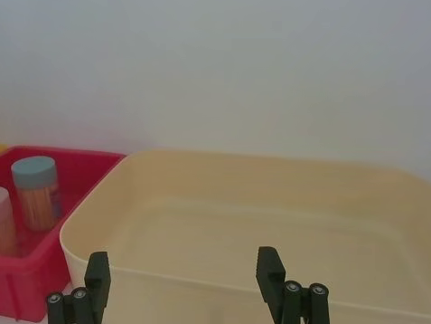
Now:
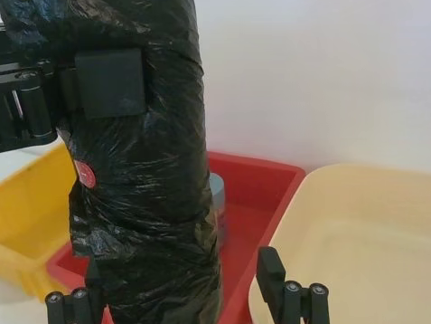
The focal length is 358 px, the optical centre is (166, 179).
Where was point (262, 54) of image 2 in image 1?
[87, 59]
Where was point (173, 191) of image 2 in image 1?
moved
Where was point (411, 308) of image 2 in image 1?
[203, 249]
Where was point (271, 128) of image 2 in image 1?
[100, 124]
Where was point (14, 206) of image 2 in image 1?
out of view
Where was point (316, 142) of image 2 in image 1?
[136, 133]
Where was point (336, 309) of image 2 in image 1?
[148, 258]
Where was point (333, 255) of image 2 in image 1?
[152, 223]
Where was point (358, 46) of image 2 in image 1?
[155, 54]
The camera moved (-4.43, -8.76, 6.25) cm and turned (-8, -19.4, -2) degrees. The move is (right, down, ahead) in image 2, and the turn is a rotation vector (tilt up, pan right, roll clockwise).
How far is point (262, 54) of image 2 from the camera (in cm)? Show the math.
Same point in image 1: (87, 59)
Lens distortion: small
Without the rotation = (87, 59) rotated by (8, 19.4, 2) degrees = (214, 2)
Disparity in y = 2 - 54 = -52 px
Pixels from centre = 2 - 179 = -177 px
Depth = (focal length × move down - pixels from centre × move ahead) / disparity = (358 × (-8.76) - (-177) × 6.25) / (-52) = (-3136.08 - (-1106.25)) / (-52) = -2029.83 / (-52) = 39.0 cm
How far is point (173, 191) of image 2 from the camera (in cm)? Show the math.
Same point in image 1: it moved, so can't triangulate
Estimated depth ≈ 12.0 cm
